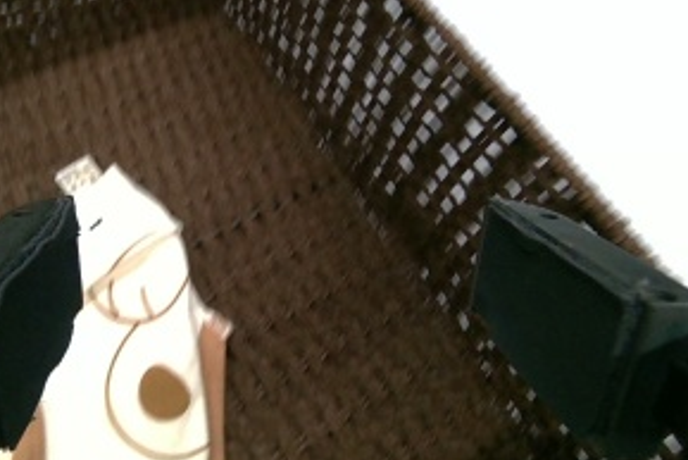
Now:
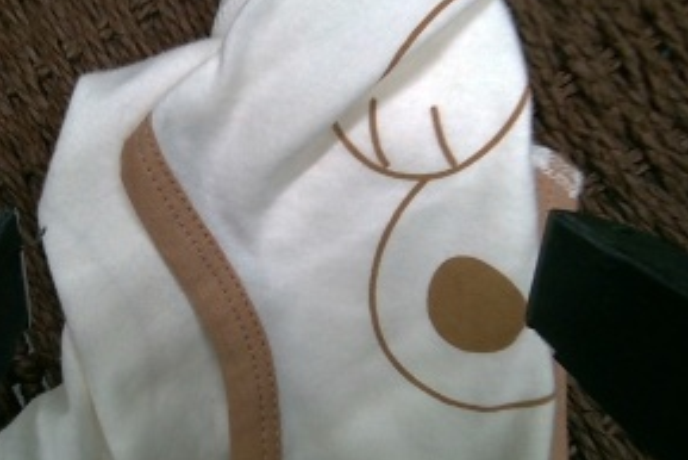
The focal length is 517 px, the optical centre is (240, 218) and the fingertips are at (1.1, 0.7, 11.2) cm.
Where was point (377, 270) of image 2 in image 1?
[110, 374]
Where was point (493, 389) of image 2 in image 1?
[174, 444]
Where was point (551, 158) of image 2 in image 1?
[212, 317]
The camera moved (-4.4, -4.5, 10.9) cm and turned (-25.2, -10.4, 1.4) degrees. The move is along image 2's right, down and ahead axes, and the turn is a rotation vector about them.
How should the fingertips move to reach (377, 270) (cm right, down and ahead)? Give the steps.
In image 1: (110, 374)
Lens distortion: small
Without the rotation = (110, 374) rotated by (25.2, 10.4, -1.4) degrees = (211, 142)
Shift in x = 211 − 377 = -166 px
Pixels from centre = 211 − 240 = -29 px
Depth = (focal length × move right − pixels from centre × move ahead) / shift = (517 × (-4.4) − (-29) × 10.9) / (-166) = (-2274.8 − (-316.1)) / (-166) = -1958.7 / (-166) = 11.8 cm
Right of the camera = (x − centre x) × depth / focal length = (377 − 240) × 11.8 / 517 = 3.1 cm
Down from the camera = (y − centre y) × depth / focal length = (270 − 218) × 11.8 / 517 = 1.2 cm
From the fingertips = (right, down, depth) − fingertips = (3.1, 1.2, 11.8) − (1.1, 0.7, 11.2) = (2.0, 0.5, 0.6) cm
Would closing now pinch that exact spot? maybe
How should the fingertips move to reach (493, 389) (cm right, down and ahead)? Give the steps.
In image 1: (174, 444)
Lens distortion: small
Without the rotation = (174, 444) rotated by (25.2, 10.4, -1.4) degrees = (274, 203)
Shift in x = 274 − 493 = -219 px
Pixels from centre = 274 − 240 = 34 px
Depth = (focal length × move right − pixels from centre × move ahead) / shift = (517 × (-4.4) − 34 × 10.9) / (-219) = (-2274.8 − 370.6) / (-219) = -2645.4 / (-219) = 12.1 cm
Right of the camera = (x − centre x) × depth / focal length = (493 − 240) × 12.1 / 517 = 5.9 cm
Down from the camera = (y − centre y) × depth / focal length = (389 − 218) × 12.1 / 517 = 4.0 cm
From the fingertips = (right, down, depth) − fingertips = (5.9, 4.0, 12.1) − (1.1, 0.7, 11.2) = (4.8, 3.3, 0.9) cm
Would closing now pinch that exact spot? no
